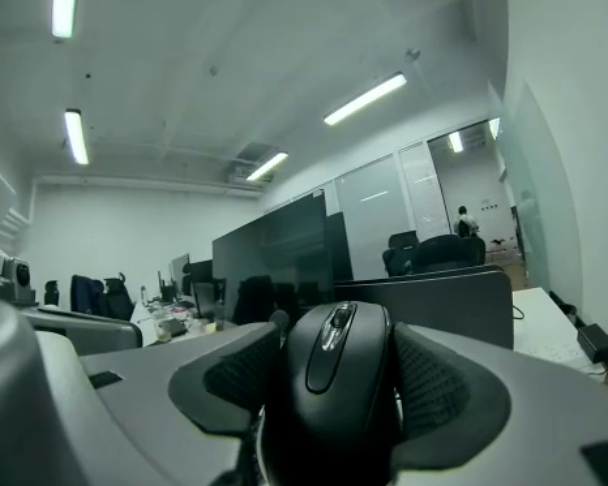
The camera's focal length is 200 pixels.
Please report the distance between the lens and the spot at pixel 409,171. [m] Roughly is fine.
The spot at pixel 409,171 has a depth from the camera of 2.69 m.
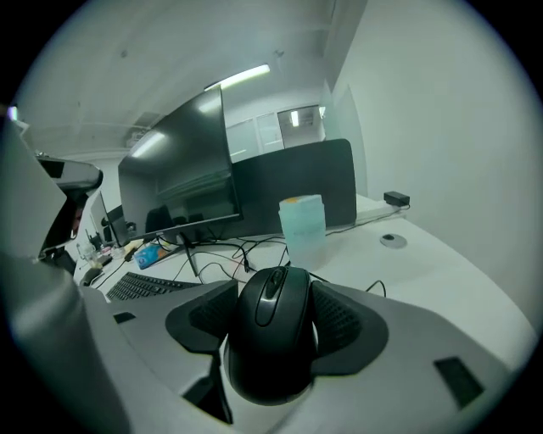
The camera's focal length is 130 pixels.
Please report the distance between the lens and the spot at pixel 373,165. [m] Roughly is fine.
The spot at pixel 373,165 has a depth from the camera of 1.50 m.
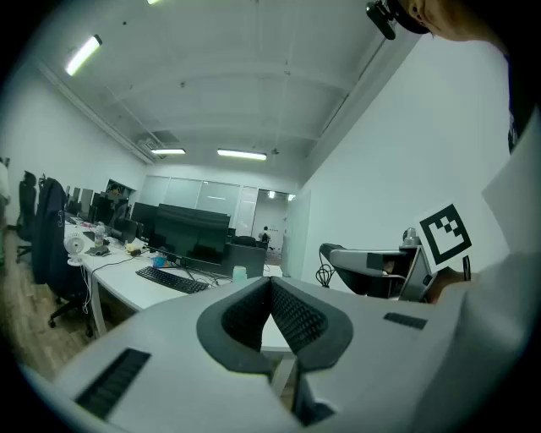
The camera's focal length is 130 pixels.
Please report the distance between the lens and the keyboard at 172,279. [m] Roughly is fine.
The keyboard at 172,279 has a depth from the camera of 0.63 m.
